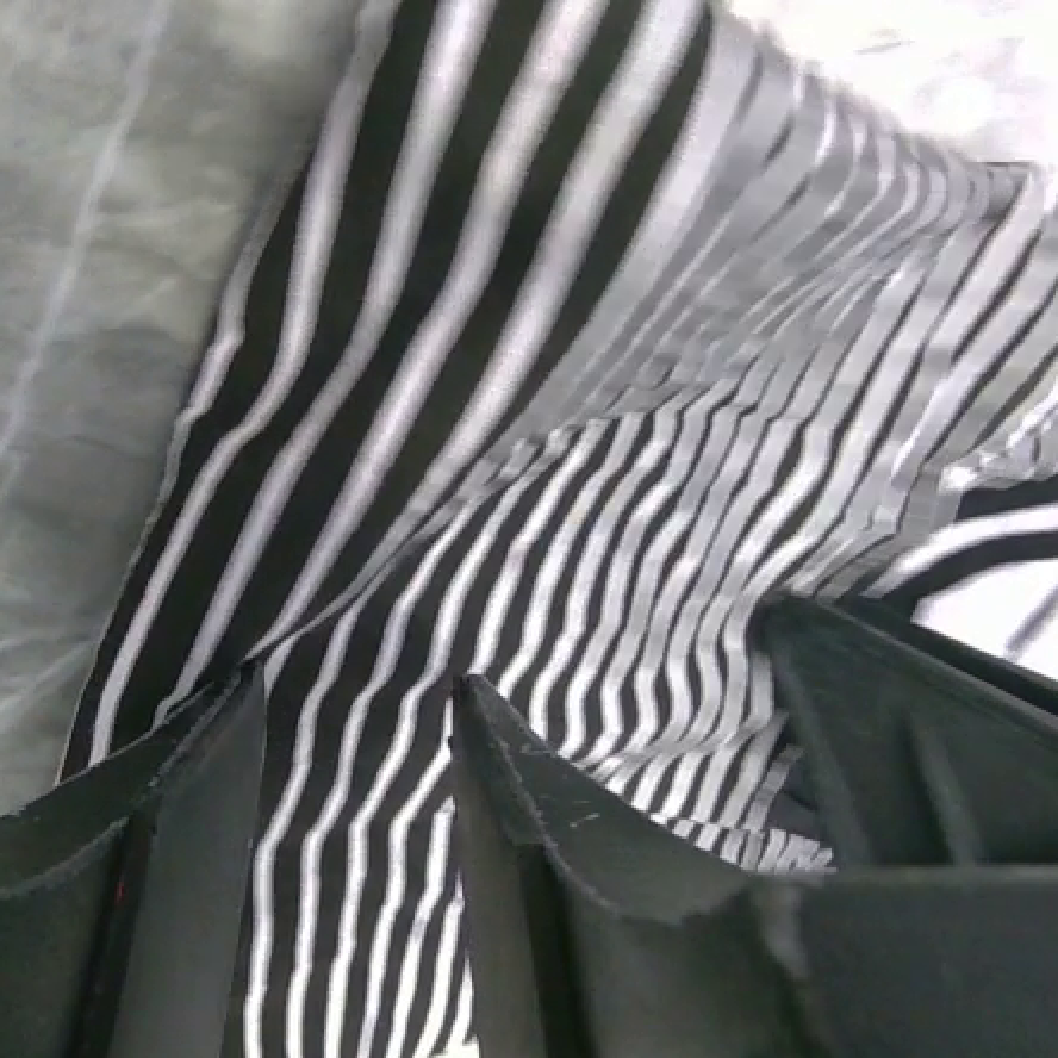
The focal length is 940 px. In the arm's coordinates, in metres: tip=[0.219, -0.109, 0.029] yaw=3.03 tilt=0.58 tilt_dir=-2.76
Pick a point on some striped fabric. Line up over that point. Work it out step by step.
Striped fabric: pixel (615, 339)
Where the gripper would land: (312, 633)
Gap right in the picture ≈ 0.049 m
Gap up in the picture ≈ 0.048 m
Picture right, in the arm's axes = (cos(yaw), sin(yaw)) = (cos(3.03), sin(3.03)) = (-0.994, 0.111)
Picture up, in the arm's axes = (-sin(yaw), cos(yaw)) = (-0.111, -0.994)
Move = gap right * picture right + gap up * picture up = 0.049 * (-0.994, 0.111) + 0.048 * (-0.111, -0.994) = (-0.054, -0.042) m
Goal = tip + move = (0.219, -0.109) + (-0.054, -0.042) = (0.165, -0.151) m
Distance to move = sqrt((-0.054)^2 + (-0.042)^2) = 0.068 m
Lined up before the move (within 0.02 m)? 0.068 >= 0.02, so no
